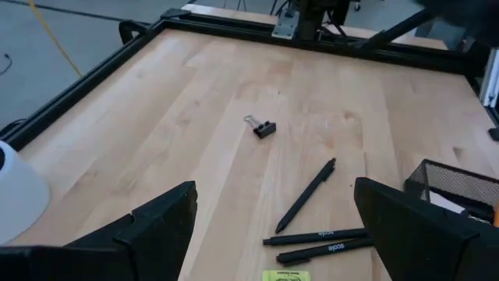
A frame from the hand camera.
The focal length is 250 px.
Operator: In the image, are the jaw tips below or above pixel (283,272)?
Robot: above
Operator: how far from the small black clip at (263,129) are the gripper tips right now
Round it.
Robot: 29 centimetres
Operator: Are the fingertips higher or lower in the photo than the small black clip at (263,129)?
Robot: lower
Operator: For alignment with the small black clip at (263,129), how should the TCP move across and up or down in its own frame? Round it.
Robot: 1 centimetre to the right, then 6 centimetres down
